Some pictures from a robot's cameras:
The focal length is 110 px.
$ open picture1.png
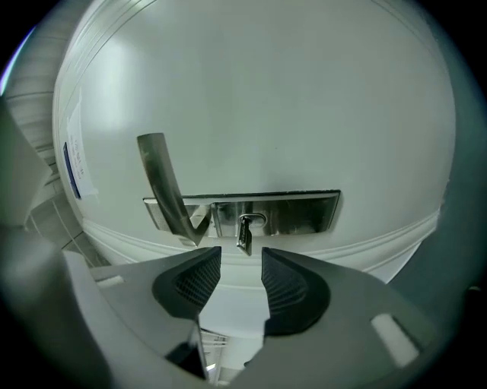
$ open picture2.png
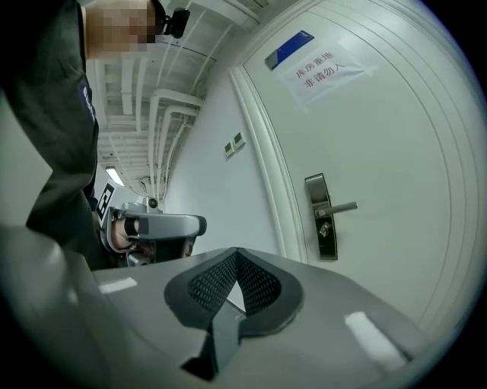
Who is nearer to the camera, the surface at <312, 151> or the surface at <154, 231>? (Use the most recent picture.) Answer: The surface at <154, 231>
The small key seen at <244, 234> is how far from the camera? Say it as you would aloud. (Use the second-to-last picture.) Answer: Six inches
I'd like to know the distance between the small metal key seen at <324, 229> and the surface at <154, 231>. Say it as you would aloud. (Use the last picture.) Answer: Nineteen inches
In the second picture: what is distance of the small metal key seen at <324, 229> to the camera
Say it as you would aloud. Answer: Fourteen inches
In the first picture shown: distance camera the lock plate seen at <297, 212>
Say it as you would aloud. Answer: Six inches
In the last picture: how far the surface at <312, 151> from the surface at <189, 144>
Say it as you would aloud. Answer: Fifty-eight inches
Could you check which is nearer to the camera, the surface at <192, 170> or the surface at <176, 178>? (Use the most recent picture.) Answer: The surface at <192, 170>
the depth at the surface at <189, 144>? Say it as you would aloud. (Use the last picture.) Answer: Fifty-four inches
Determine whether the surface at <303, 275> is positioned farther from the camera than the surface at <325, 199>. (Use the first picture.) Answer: No
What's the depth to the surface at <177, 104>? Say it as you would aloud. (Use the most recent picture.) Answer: Thirty-eight inches
